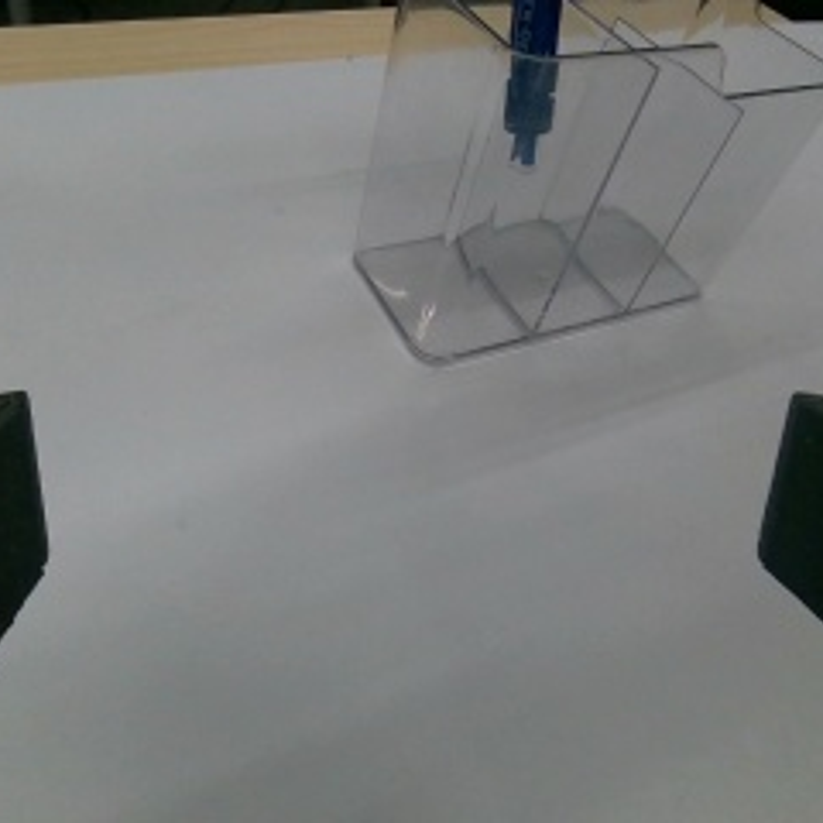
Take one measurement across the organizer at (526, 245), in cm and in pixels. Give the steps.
True span ≈ 13.3 cm
Edges: (368, 181), (776, 181)
Apparent span = 776 − 368 = 408 px
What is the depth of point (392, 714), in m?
0.169
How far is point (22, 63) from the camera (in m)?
0.359
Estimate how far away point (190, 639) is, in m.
0.174
